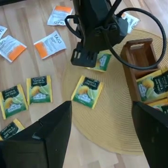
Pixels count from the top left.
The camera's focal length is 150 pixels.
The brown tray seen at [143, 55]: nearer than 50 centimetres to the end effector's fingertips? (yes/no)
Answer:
yes
